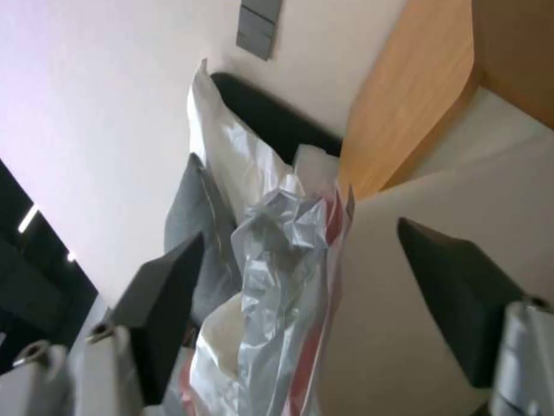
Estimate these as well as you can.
Q1. For this image, determine the depth of point x=193, y=17.
(A) 265.1 cm
(B) 73.9 cm
(C) 39.0 cm
(D) 139.9 cm
A1. B

Q2. Point x=192, y=217 — depth?
(A) 73.7 cm
(B) 18.2 cm
(C) 36.7 cm
(D) 148.0 cm
A2. A

Q3. Tell me how far it is between point x=74, y=175 and point x=225, y=26.
(A) 274.2 cm
(B) 125.6 cm
A3. B

Q4. Which object has the greater depth, point x=302, y=60 or point x=74, y=175?
(A) point x=74, y=175
(B) point x=302, y=60
A4. A

Q5. What is the direct line distance between point x=455, y=83 and point x=192, y=217?
(A) 28.6 cm
(B) 60.0 cm
(C) 13.6 cm
(D) 6.5 cm
A5. B

Q6. Find the distance between point x=455, y=83 and the camera.
(A) 30.0 cm
(B) 53.9 cm
A6. A

